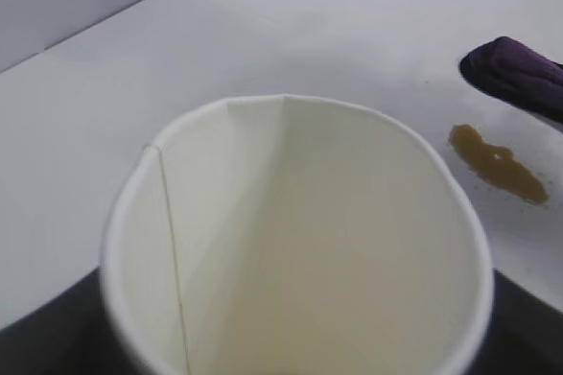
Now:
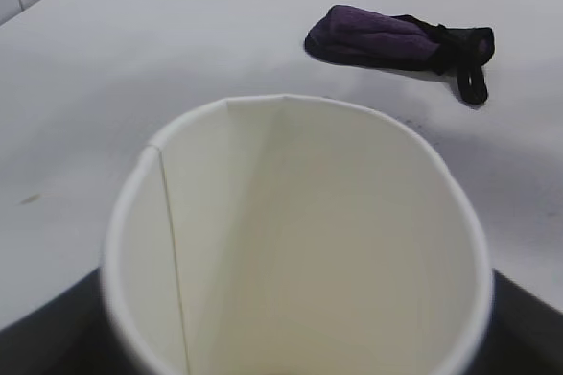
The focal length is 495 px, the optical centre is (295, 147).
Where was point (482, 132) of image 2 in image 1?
out of view
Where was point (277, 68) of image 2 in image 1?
[429, 82]
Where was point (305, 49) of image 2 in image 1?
[459, 69]
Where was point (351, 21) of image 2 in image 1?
[515, 59]
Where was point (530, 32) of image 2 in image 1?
out of view
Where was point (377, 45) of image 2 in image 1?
[533, 89]
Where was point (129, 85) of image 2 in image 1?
[296, 64]
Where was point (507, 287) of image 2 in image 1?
on the gripper
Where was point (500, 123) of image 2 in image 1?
out of view
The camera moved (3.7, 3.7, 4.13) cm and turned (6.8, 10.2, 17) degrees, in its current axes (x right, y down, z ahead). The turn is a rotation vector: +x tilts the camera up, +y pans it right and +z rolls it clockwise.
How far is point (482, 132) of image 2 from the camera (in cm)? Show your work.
Same point in image 1: out of view, so can't triangulate
Depth by eye ~ 32.5 cm
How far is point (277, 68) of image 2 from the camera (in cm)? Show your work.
Same point in image 1: (429, 82)
Lens distortion: small
With the camera's turn undone = (429, 82) rotated by (-6.8, -10.2, -17) degrees = (323, 119)
Shift in y = 119 - 68 = 51 px
Pixels from centre = 119 - 147 = -28 px
Depth = (focal length * move down - pixels from centre * move ahead) / shift = (495 * 3.7 - (-28) * 4.13) / 51 = (1831.5 - (-115.64)) / 51 = 1947.14 / 51 = 38.2 cm
